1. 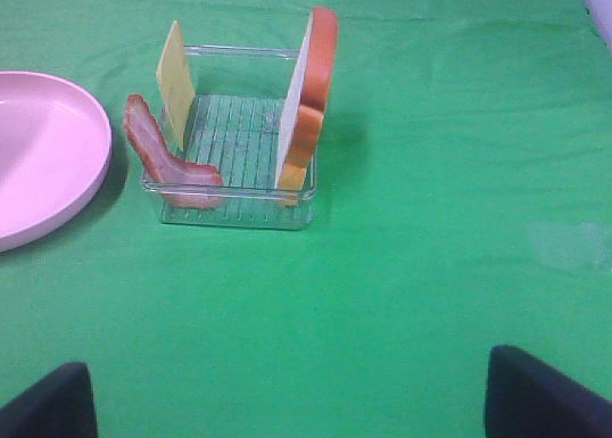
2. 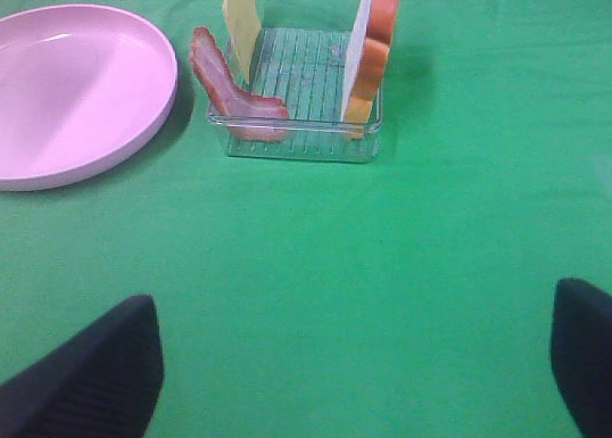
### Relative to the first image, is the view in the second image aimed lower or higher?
lower

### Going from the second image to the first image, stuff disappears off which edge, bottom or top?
bottom

